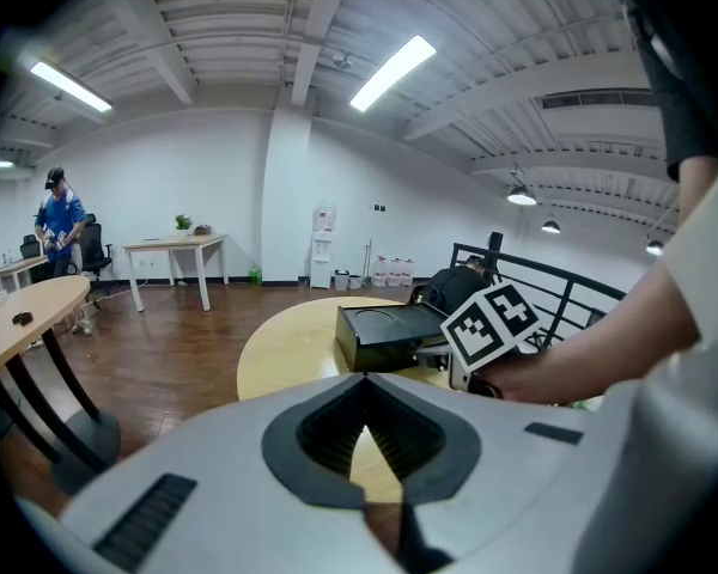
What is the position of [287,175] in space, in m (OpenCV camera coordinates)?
(-0.964, -1.504, 2.113)

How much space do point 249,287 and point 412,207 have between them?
305.0 centimetres

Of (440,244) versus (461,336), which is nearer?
(461,336)

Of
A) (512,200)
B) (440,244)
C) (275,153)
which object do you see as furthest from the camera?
(440,244)

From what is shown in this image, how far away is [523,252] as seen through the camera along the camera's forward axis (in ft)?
13.874

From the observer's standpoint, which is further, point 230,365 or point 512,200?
point 512,200

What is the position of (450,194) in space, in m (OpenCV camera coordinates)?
(1.900, -1.934, 3.263)

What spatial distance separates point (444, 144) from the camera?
2.755m

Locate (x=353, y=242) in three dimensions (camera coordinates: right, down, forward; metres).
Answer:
(-0.091, -0.749, 2.954)

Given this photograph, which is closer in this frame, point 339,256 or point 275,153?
point 275,153

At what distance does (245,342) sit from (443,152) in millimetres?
4281

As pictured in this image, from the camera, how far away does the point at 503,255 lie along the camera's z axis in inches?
61.85

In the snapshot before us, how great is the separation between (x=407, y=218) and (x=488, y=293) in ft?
10.893

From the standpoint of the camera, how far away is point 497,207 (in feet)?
12.703

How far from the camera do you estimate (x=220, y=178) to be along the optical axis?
1.933m

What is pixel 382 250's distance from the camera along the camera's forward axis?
10.446 feet

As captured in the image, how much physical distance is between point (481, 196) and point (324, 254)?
3959 mm

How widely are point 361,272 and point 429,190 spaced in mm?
2051

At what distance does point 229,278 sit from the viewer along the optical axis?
243.1 cm

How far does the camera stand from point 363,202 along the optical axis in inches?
109.66

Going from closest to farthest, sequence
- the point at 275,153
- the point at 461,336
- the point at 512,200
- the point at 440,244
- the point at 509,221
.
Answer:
the point at 461,336, the point at 275,153, the point at 512,200, the point at 440,244, the point at 509,221

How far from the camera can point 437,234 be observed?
346.3cm

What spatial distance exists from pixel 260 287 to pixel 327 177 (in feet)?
6.305
